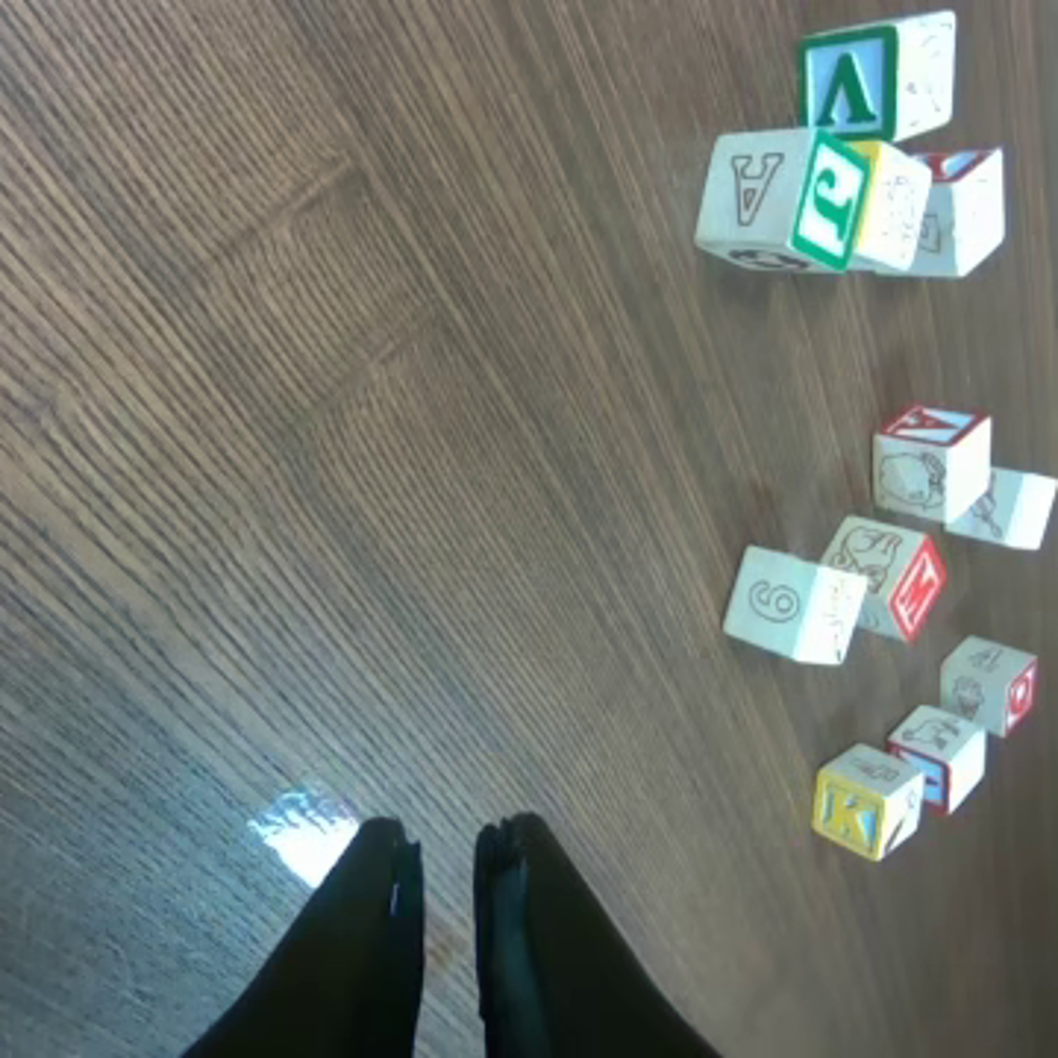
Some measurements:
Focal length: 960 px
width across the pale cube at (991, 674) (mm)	41
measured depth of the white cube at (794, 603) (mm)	293
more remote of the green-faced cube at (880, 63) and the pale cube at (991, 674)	pale cube
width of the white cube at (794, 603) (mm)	37
